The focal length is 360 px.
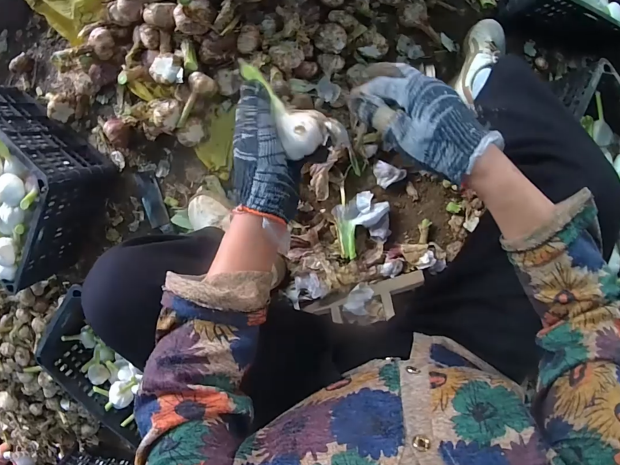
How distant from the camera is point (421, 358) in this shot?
0.366 m

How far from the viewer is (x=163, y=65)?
0.535m

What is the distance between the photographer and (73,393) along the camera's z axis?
595 mm

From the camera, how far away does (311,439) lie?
23.9 centimetres

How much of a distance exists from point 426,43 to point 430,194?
0.309m

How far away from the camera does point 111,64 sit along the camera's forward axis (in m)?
0.576

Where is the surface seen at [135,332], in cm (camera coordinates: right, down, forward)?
(-17.9, 10.7, 33.0)

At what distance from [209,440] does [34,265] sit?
0.602 meters

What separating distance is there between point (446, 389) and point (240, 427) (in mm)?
199

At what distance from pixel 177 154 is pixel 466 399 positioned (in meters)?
0.669

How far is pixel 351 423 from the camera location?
24.5 centimetres

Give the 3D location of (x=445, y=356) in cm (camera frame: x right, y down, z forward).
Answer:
(16.3, 13.9, 37.5)

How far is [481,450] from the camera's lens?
19.6cm

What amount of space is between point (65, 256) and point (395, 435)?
0.803 m

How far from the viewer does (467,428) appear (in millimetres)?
220

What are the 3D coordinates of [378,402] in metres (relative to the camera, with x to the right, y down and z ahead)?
(0.062, 0.137, 0.265)

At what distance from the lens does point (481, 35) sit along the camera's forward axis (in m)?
0.564
